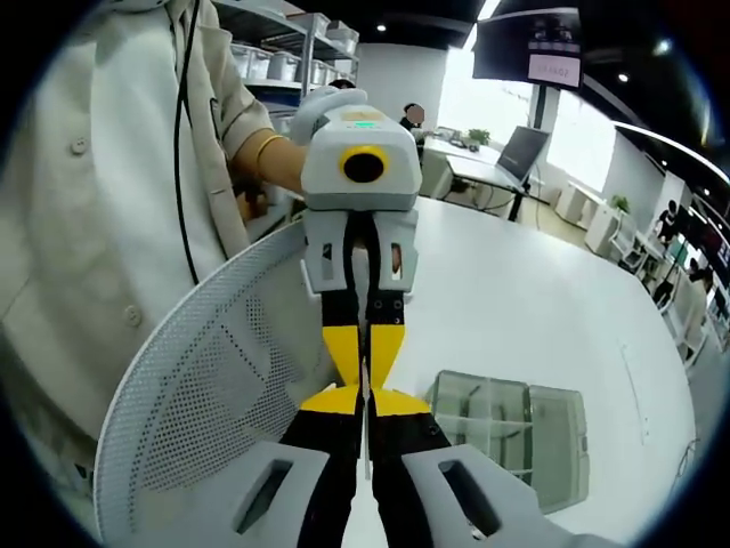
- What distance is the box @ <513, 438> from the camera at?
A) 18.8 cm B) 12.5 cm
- A
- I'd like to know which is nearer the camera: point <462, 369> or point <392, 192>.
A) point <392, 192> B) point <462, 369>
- A
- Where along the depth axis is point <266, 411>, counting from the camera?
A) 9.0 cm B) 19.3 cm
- B
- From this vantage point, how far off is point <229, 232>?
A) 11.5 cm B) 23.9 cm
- B
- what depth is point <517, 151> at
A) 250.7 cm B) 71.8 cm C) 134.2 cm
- B
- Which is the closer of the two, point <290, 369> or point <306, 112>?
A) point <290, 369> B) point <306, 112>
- B
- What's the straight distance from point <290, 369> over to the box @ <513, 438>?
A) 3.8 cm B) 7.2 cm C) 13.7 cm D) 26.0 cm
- D
